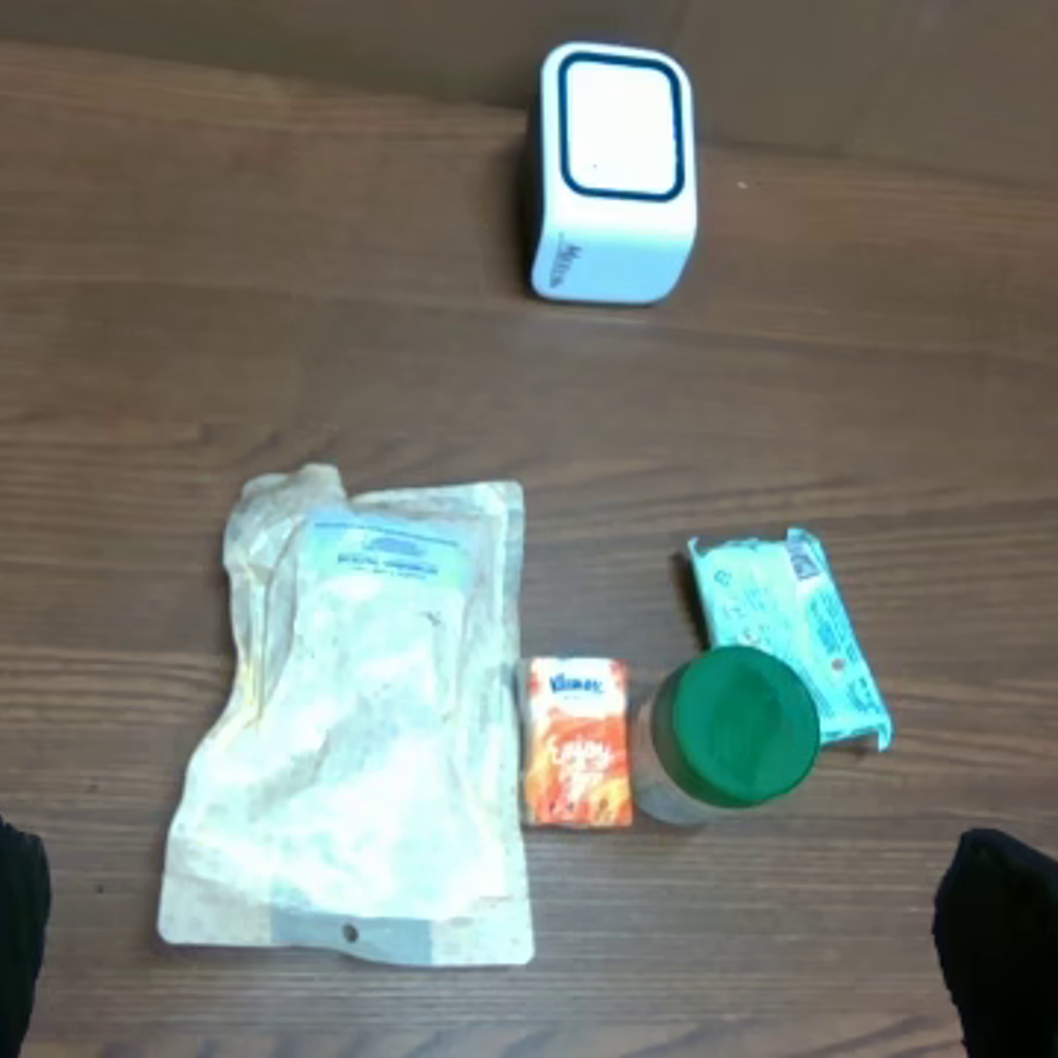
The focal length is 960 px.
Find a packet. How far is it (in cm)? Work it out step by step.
Pixel: (574, 686)
Edge pixels: (574, 658), (578, 826)
Apparent size = √((578 − 574)² + (826 − 658)²) = 168 px
Real size ≈ 7.5 cm
Depth = focal length × real size ÷ apparent size = 960 × 7.5 ÷ 168 = 42.9 cm
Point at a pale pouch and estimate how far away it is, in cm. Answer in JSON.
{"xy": [345, 847], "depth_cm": 40.3}
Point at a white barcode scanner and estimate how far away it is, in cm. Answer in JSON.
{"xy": [612, 116], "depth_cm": 52.8}
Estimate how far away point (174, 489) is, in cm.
47.6
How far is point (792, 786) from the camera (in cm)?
39.1
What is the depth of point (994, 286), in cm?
64.5
